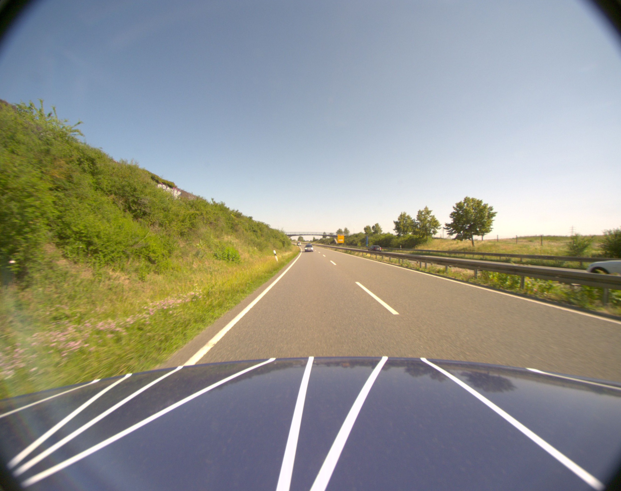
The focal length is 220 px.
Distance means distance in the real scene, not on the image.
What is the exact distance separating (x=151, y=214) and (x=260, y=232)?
33.6m

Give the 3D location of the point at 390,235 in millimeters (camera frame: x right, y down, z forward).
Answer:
(23259, -3734, 64414)

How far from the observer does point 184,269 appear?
10.7 meters

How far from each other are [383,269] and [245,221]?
27.5m

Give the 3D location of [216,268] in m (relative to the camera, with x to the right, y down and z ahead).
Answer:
(-6.13, 1.31, 14.09)

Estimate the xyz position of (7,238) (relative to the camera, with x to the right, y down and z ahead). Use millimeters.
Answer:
(-6781, -215, 4853)

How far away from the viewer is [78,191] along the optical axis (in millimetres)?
8333

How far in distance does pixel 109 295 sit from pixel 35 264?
6.07 feet

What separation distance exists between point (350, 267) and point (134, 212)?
1335 centimetres

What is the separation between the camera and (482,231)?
29.8 meters

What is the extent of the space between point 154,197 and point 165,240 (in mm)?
4667

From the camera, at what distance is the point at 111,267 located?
767 cm

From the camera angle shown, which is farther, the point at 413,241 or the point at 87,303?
the point at 413,241

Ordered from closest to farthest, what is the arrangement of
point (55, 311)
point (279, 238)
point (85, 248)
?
point (55, 311) < point (85, 248) < point (279, 238)

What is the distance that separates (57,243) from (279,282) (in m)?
7.68

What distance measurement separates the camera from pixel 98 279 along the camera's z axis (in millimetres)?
6830

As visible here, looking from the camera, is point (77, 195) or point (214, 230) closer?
point (77, 195)

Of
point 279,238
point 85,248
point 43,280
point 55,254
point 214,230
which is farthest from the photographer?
point 279,238

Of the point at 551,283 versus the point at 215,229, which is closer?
the point at 551,283

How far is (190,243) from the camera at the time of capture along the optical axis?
14.3 metres

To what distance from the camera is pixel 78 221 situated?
794 centimetres

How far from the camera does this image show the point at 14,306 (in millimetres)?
4678

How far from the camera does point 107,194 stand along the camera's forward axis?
11106 millimetres
